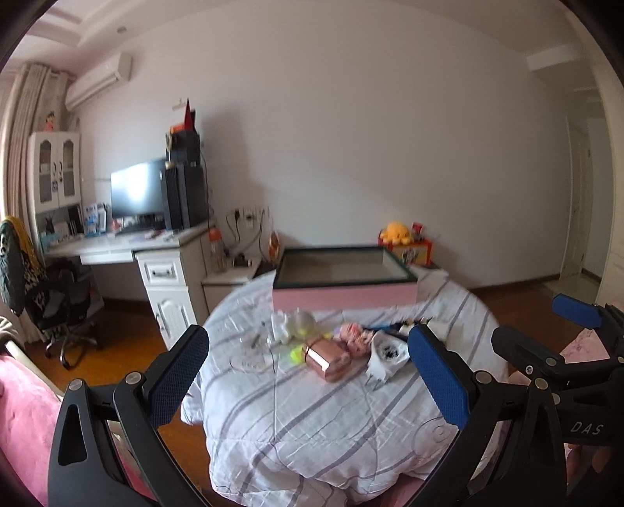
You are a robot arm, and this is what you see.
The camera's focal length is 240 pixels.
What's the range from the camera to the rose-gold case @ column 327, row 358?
Looking through the camera, the rose-gold case @ column 327, row 358 is about 0.28 m away.
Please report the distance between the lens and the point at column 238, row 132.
From the lens, the point at column 238, row 132 is about 1.38 m away.
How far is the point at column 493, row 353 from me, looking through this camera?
The estimated depth of the point at column 493, row 353 from the camera is 0.26 m.
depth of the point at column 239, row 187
From the viewpoint of this photo, the point at column 239, row 187 is 1.48 m away.
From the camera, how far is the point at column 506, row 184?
The point at column 506, row 184 has a depth from the camera of 1.47 m.
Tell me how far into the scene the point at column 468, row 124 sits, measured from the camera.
Measured from the camera, the point at column 468, row 124 is 1.34 m away.
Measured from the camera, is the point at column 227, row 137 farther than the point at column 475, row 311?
yes
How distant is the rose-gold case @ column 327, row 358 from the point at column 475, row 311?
Measured in 3D, the distance from the point at column 475, row 311 to the rose-gold case @ column 327, row 358 is 0.33 m.
